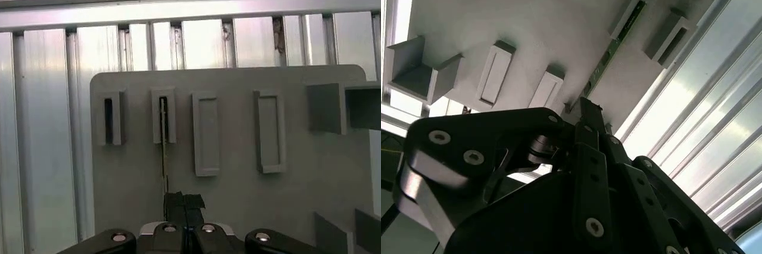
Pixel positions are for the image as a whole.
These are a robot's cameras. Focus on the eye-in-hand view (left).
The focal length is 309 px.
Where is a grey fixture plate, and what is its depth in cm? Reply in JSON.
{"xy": [241, 208], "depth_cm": 22.4}
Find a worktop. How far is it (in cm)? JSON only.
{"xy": [9, 154], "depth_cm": 22.7}
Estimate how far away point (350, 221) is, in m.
0.226
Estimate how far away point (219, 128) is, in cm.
22.4
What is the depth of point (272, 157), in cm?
21.6
